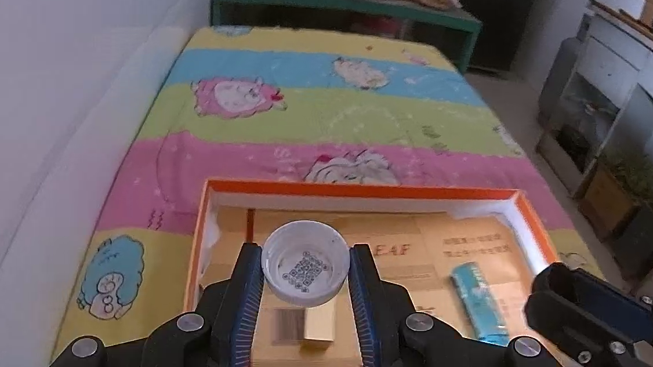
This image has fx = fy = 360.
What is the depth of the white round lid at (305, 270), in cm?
13.0
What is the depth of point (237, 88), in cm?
46.6
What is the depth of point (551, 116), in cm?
135.8
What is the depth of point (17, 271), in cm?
15.2
